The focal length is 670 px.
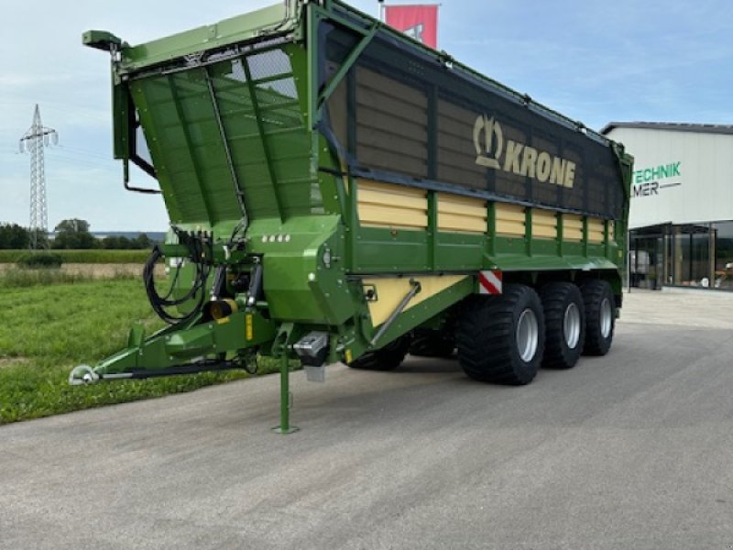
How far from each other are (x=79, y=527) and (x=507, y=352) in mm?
4745

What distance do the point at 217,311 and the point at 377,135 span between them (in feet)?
6.60

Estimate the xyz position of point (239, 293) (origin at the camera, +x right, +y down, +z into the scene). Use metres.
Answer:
(-1.10, 0.16, 5.82)

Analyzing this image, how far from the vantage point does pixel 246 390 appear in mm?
7348

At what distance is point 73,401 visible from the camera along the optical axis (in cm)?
649

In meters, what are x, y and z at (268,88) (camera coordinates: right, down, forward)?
(-0.80, -1.51, 5.45)

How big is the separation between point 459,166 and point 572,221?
11.1 ft

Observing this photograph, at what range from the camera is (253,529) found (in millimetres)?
3619

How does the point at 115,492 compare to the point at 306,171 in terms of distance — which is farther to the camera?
the point at 306,171

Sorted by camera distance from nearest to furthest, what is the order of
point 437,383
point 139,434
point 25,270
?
point 139,434
point 437,383
point 25,270

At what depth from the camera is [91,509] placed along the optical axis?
12.8 ft

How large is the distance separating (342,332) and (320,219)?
3.09ft

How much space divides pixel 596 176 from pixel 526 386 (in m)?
4.13

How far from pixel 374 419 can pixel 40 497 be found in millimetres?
2857

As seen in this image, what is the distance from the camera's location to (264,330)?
5.72 m

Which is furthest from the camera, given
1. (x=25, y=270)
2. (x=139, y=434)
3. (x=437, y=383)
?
(x=25, y=270)

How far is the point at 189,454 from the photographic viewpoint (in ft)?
16.3

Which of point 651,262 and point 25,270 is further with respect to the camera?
point 651,262

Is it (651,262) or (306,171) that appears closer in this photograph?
(306,171)

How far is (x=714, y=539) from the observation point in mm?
3496

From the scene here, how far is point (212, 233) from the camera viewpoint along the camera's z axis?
251 inches

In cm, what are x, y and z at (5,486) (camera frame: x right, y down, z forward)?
(-232, 136, 432)

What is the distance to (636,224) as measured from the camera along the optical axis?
89.9 ft
